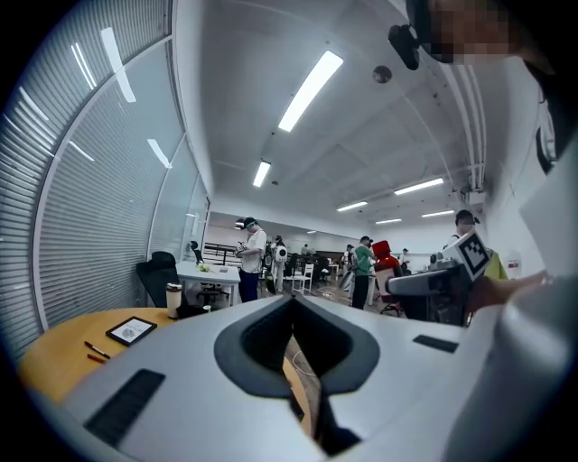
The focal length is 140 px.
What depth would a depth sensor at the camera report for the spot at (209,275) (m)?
about 1.48 metres
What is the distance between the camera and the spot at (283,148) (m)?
about 3.08 metres
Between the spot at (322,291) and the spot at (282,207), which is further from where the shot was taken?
the spot at (282,207)
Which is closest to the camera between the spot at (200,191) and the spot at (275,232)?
the spot at (200,191)
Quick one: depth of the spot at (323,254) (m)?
about 5.57 metres
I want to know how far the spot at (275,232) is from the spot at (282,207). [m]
about 0.95 metres
